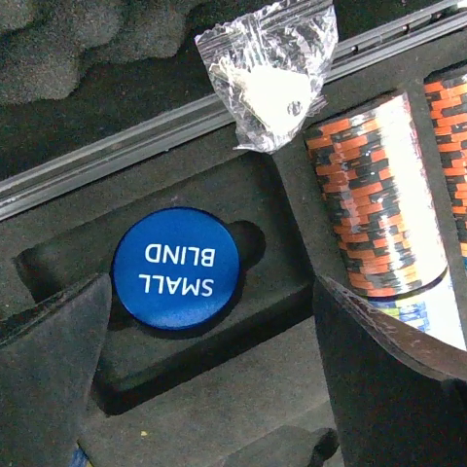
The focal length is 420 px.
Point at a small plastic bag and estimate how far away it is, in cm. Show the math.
Position in the image: (268, 68)
Endpoints: (220, 98), (332, 54)
Size in the image = sqrt((332 - 220)^2 + (98 - 54)^2) = 120 px
Real size ≈ 3.7 cm
Distance = focal length * real size / size in the image = 420 * 3.7 / 120 = 12.9 cm
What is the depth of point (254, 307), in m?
0.167
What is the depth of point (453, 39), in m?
0.150
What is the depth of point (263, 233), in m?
0.161
